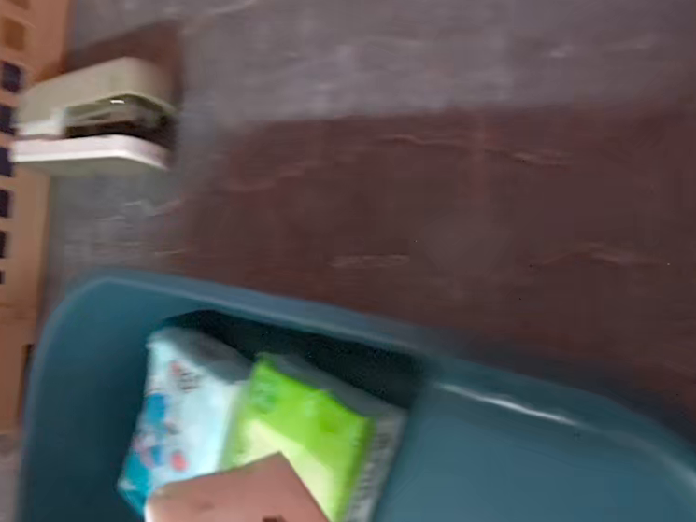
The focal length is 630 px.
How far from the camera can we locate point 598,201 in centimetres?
19.0

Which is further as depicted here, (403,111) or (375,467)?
(403,111)

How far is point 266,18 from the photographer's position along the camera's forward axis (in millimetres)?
275

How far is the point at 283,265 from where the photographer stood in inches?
9.91

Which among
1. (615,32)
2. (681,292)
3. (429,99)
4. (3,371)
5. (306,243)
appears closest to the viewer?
(681,292)

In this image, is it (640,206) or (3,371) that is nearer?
(640,206)

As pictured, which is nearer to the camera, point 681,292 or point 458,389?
point 681,292

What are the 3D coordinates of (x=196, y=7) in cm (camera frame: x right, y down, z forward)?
(-7.0, -10.4, 30.1)

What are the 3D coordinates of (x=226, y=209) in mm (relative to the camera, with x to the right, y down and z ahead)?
(-53, -19, 273)

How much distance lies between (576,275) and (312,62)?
12.9 cm

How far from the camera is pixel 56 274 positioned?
1.129 ft

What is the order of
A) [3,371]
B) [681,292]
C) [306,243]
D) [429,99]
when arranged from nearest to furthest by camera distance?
[681,292]
[429,99]
[306,243]
[3,371]

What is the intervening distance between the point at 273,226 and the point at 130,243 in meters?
0.093

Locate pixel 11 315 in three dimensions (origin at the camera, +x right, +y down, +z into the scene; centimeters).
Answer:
(-18.9, 2.8, 33.7)

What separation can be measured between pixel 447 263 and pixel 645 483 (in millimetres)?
84

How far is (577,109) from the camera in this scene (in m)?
0.198

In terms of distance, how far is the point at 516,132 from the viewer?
0.679ft

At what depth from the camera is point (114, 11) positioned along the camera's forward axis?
1.110 ft

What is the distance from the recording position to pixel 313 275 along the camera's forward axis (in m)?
0.243

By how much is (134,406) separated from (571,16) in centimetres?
20.5

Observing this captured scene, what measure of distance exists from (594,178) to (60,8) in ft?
0.992

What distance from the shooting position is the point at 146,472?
0.759ft
